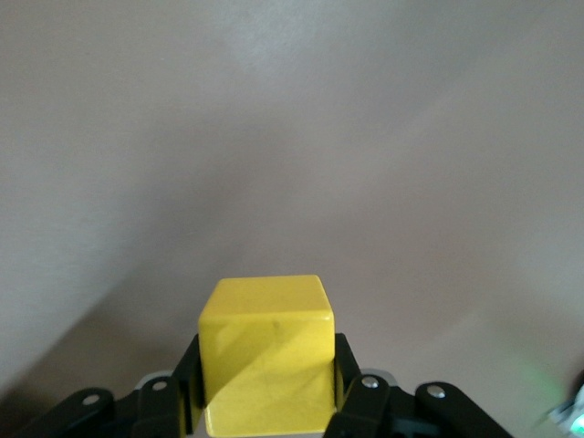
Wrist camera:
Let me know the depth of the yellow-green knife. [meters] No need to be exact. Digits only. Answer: Not in frame.
Which is farther out, pixel (51,316) or the yellow block? Answer: pixel (51,316)
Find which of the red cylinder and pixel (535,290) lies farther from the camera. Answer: Not in frame.
